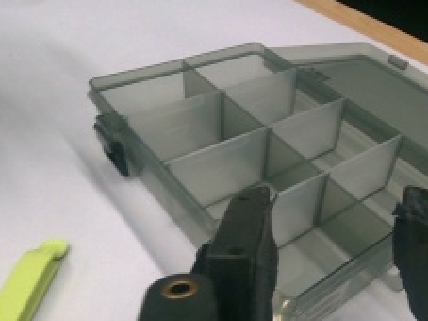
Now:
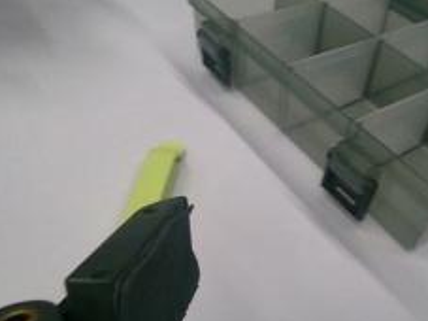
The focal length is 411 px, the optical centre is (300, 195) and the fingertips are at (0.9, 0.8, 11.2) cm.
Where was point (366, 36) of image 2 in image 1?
[255, 126]
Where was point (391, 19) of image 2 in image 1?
[300, 99]
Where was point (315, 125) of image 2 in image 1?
[192, 220]
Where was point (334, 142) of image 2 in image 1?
[204, 239]
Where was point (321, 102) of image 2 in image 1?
[190, 201]
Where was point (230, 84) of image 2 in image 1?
[129, 173]
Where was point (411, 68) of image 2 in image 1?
[296, 157]
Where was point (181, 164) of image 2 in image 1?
[62, 263]
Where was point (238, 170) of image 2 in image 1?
[120, 267]
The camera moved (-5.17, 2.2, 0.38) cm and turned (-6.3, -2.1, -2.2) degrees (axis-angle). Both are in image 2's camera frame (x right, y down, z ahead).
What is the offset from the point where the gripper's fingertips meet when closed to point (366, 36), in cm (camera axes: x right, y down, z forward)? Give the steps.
Match in image 1: (255, 126)
Lens distortion: small
Without the rotation = (255, 126) rotated by (6.3, 2.1, 2.2) degrees = (273, 77)
Shift in x = 273 - 366 = -93 px
Pixels from centre = 273 - 300 = -27 px
Depth = (focal length * move right - pixels from centre * move ahead) / shift = (411 * (-5.17) - (-27) * 0.38) / (-93) = (-2124.87 - (-10.26)) / (-93) = -2114.61 / (-93) = 22.7 cm
Right of the camera = (x - centre x) * depth / focal length = (366 - 300) * 22.7 / 411 = 3.6 cm
Down from the camera = (y - centre y) * depth / focal length = (36 - 195) * 22.7 / 411 = -8.8 cm
From the fingertips = (right, down, depth) - fingertips = (3.6, -8.8, 22.7) - (0.9, 0.8, 11.2) = (2.7, -9.6, 11.5) cm
Between the fingers? no
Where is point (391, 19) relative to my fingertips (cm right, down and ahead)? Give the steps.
Match in image 1: (300, 99)
Lens distortion: small
Without the rotation = (300, 99) rotated by (6.3, 2.1, 2.2) degrees = (320, 50)
Shift in x = 320 - 391 = -71 px
Pixels from centre = 320 - 300 = 20 px
Depth = (focal length * move right - pixels from centre * move ahead) / shift = (411 * (-5.17) - 20 * 0.38) / (-71) = (-2124.87 - 7.6) / (-71) = -2132.47 / (-71) = 30.0 cm
Right of the camera = (x - centre x) * depth / focal length = (391 - 300) * 30.0 / 411 = 6.6 cm
Down from the camera = (y - centre y) * depth / focal length = (19 - 195) * 30.0 / 411 = -12.8 cm
From the fingertips = (right, down, depth) - fingertips = (6.6, -12.8, 30.0) - (0.9, 0.8, 11.2) = (5.7, -13.6, 18.8) cm
Between the fingers? no
